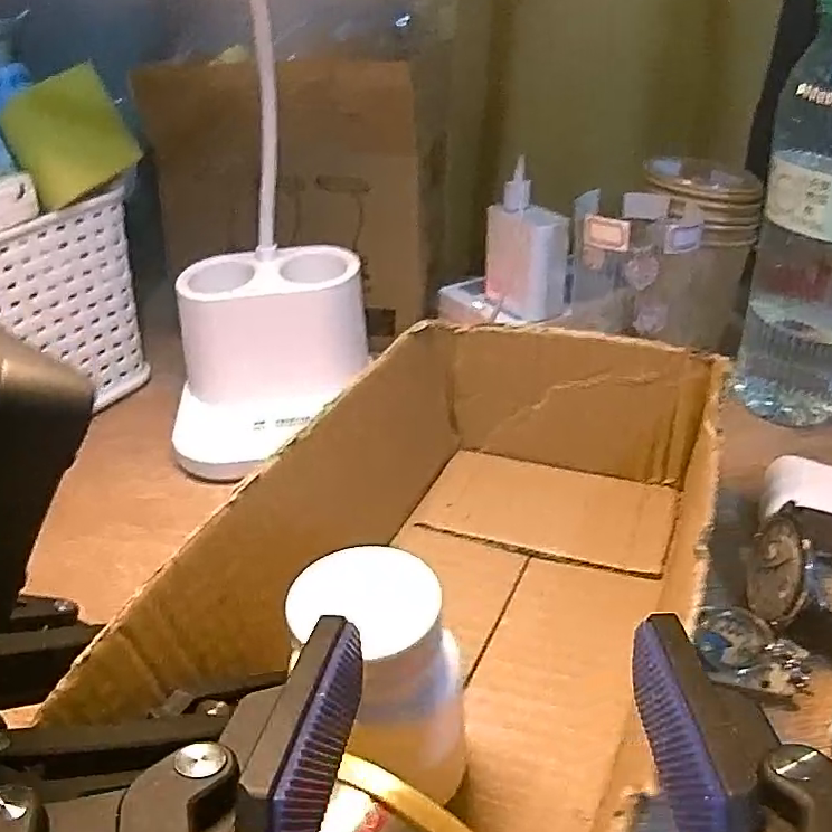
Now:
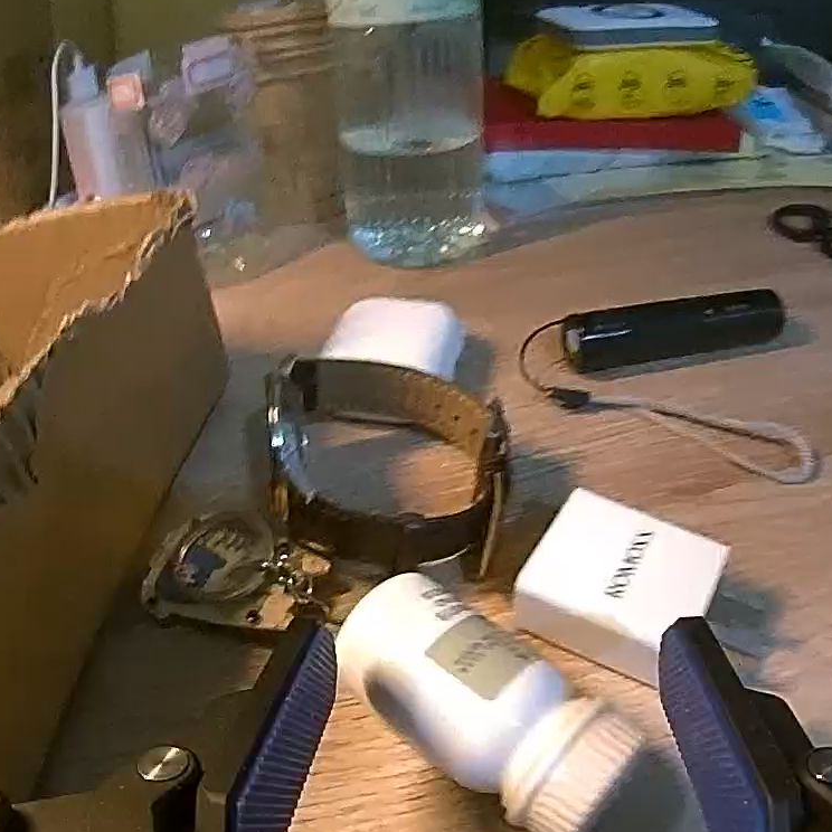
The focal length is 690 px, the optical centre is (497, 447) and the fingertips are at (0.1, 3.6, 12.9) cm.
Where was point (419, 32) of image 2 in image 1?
out of view
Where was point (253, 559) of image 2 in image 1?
[754, 644]
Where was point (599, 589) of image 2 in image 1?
out of view
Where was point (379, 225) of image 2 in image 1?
[753, 383]
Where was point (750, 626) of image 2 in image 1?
out of view
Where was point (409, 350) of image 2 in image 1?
out of view
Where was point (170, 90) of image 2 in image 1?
[653, 246]
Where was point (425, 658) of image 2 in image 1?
out of view
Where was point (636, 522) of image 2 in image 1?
out of view
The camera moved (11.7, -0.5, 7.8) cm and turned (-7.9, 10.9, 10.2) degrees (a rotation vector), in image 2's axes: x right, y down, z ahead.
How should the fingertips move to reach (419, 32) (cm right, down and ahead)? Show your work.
Match in image 1: out of view, so can't triangulate
Estimated depth ≈ 21.9 cm
Right of the camera ≈ -2.8 cm
Down from the camera ≈ -15.2 cm
Offset = (right, down, depth) - fingertips = (-2.8, -15.2, 21.9) - (0.1, 3.6, 12.9) = (-2.9, -18.8, 9.0) cm
Would closing now pinch that exact spot? no
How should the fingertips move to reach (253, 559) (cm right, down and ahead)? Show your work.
Match in image 1: (754, 644)
Lens distortion: too large to triangulate
Estimated depth ≈ 16.8 cm
Right of the camera ≈ -6.3 cm
Down from the camera ≈ 2.9 cm
Offset = (right, down, depth) - fingertips = (-6.3, 2.9, 16.8) - (0.1, 3.6, 12.9) = (-6.4, -0.7, 3.9) cm
Would closing now pinch that exact spot? no
